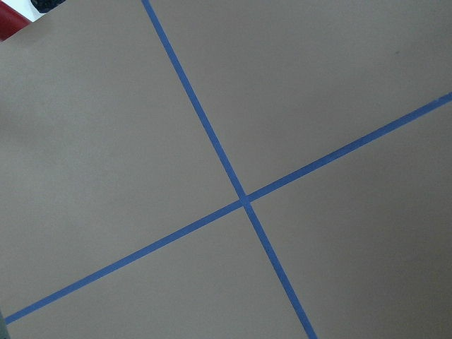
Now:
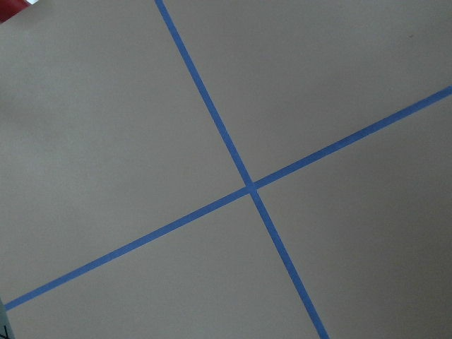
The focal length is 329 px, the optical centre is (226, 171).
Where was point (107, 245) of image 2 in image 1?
[105, 257]
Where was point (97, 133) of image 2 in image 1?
[95, 147]
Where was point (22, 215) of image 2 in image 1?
[23, 229]
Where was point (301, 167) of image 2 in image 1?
[293, 179]
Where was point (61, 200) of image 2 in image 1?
[61, 214]
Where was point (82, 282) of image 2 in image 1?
[82, 293]
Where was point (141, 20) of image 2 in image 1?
[137, 37]
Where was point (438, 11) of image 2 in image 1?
[424, 27]
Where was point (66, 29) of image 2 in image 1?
[65, 47]
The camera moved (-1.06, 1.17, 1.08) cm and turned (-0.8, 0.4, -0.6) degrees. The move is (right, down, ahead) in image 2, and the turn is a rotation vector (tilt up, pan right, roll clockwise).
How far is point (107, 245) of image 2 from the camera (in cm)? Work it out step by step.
In image 1: (105, 257)
Lens distortion: small
Without the rotation = (105, 257) rotated by (0.8, -0.4, 0.6) degrees = (102, 251)
Shift in y = 251 - 245 = 6 px, too small to triangulate
Estimated depth ≈ 45.1 cm
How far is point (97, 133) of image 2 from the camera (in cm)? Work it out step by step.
In image 1: (95, 147)
Lens distortion: small
Without the rotation = (95, 147) rotated by (0.8, -0.4, 0.6) degrees = (92, 141)
Shift in y = 141 - 133 = 8 px, too small to triangulate
Estimated depth ≈ 46.4 cm
